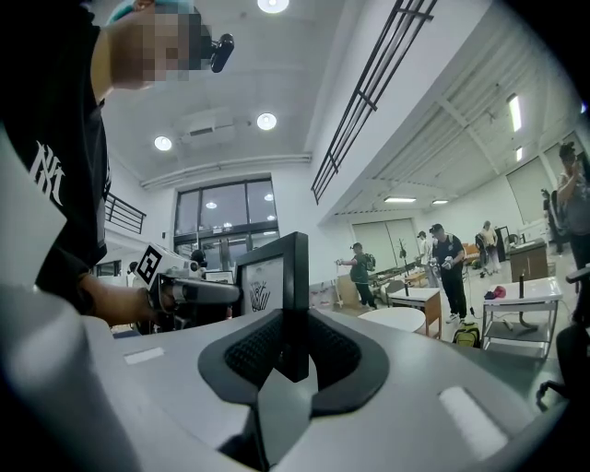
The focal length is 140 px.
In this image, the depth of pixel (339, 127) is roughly 237 cm.
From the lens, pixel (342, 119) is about 219 cm away.
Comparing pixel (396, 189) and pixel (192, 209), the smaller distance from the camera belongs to pixel (396, 189).
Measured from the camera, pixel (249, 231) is 426 cm away.
